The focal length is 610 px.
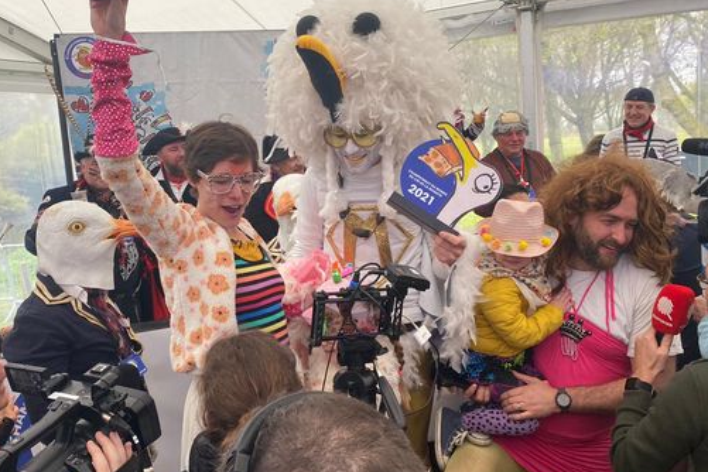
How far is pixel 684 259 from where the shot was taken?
271cm

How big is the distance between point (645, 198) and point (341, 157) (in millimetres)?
929

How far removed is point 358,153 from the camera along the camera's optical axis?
1.98 m

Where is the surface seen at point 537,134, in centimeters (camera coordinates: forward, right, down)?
(529, 157, -87)

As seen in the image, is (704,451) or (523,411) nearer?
(704,451)

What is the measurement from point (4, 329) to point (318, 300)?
1.60 meters

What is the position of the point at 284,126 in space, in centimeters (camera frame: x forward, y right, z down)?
(203, -23, -37)

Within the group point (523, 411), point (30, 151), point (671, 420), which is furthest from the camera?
point (30, 151)

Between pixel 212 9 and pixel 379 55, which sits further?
pixel 212 9

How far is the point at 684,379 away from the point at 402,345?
79 centimetres

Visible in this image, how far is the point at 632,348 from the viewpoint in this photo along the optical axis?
5.69 feet

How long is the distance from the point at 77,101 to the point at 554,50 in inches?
147

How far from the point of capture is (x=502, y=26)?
511 centimetres

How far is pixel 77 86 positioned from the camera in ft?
12.8

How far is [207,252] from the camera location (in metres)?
1.68

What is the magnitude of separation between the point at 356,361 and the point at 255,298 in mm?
469

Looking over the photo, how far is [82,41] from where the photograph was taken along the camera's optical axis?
390 centimetres

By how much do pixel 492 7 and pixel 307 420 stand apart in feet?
16.6

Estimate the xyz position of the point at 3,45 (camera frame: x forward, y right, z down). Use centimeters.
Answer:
(556, -327, -177)

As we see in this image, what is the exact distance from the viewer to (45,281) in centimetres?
181

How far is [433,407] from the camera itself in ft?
6.79

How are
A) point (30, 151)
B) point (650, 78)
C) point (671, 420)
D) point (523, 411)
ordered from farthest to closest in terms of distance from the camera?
point (30, 151), point (650, 78), point (523, 411), point (671, 420)

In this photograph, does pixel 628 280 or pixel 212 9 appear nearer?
pixel 628 280
